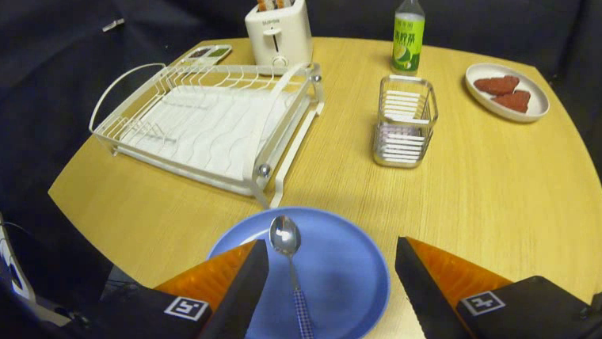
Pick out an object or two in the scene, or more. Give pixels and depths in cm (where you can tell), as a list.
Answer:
- white toaster (280, 36): 44.8 cm
- green bottle (408, 34): 39.5 cm
- spoon (290, 270): 26.9 cm
- white wire dish rack (207, 120)
- blue plate (347, 285): 24.7 cm
- wire basket (404, 120)

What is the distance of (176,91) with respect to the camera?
552 millimetres

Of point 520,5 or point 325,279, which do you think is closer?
point 325,279

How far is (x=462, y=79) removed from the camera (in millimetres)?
446

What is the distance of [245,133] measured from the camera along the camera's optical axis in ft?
1.359

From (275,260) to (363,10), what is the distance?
29.19 inches

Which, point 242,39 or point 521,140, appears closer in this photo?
point 521,140

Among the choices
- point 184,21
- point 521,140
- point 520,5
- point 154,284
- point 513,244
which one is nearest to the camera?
point 513,244

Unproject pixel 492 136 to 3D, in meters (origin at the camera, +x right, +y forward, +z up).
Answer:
(0.312, 0.339, 0.054)

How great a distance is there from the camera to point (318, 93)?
432 mm

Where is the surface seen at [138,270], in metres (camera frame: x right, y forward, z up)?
(-0.245, 0.300, -0.178)

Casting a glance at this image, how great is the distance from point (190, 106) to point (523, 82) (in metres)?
0.741

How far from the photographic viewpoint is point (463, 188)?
0.296 m

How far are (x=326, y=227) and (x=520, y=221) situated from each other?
25.5 centimetres

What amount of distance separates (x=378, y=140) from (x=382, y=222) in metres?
0.119

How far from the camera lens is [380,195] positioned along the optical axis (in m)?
0.319

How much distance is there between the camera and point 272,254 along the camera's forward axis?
0.291m

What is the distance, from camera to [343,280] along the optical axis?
25.2 cm
